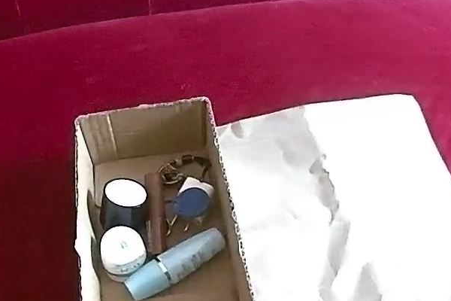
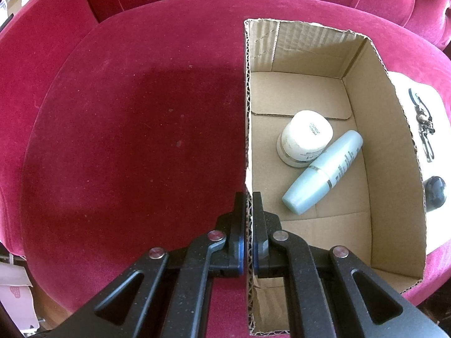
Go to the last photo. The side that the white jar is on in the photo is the right.
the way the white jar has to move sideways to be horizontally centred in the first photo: right.
